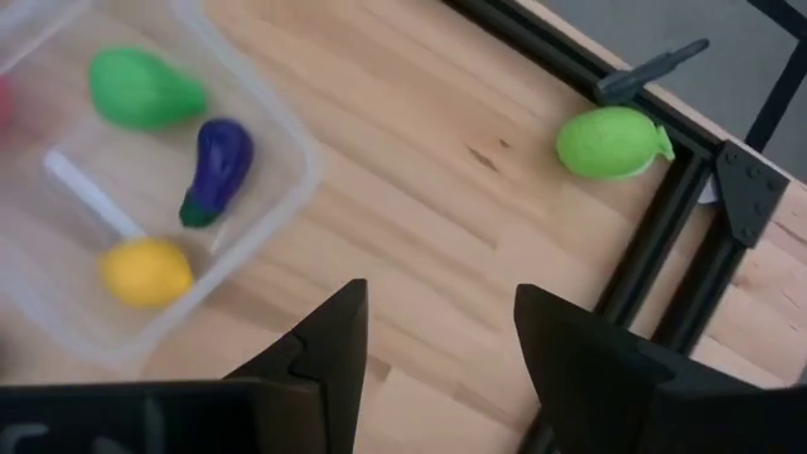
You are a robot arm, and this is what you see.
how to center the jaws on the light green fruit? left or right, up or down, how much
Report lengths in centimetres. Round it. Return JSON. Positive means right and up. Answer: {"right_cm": 13, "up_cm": 1}
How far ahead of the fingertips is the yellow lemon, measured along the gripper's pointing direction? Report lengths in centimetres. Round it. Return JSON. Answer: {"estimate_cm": 12}
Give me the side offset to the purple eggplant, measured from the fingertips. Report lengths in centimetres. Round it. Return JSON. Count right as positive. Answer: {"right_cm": -13}
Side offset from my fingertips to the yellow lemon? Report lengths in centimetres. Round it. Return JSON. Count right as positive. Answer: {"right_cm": -16}
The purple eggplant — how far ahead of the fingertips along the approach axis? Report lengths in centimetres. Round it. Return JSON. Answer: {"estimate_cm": 16}
